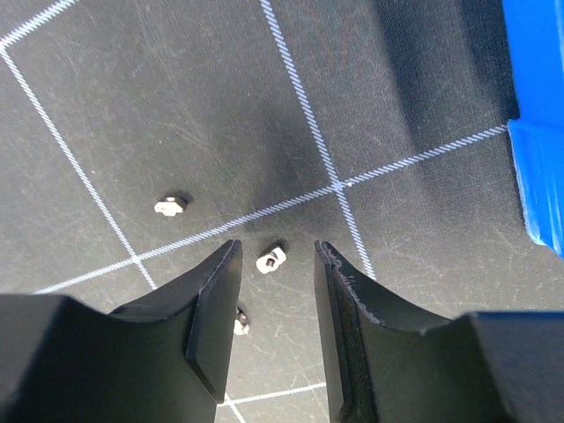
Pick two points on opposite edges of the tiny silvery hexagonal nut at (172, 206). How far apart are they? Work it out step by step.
Actual span: about 1.4 cm
Edge pixels: (154, 206), (186, 206)
Span in pixels = 186 - 154 = 32 px
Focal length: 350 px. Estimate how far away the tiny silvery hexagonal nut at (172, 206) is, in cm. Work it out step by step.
Depth = focal length * actual span / span in pixels = 350 * 1.4 / 32 = 15.3 cm
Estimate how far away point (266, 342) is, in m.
0.186
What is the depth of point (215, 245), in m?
0.165
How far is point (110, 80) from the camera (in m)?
0.141
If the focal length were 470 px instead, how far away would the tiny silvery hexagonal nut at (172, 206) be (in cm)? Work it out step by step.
Depth = focal length * actual span / span in pixels = 470 * 1.4 / 32 = 20.6 cm
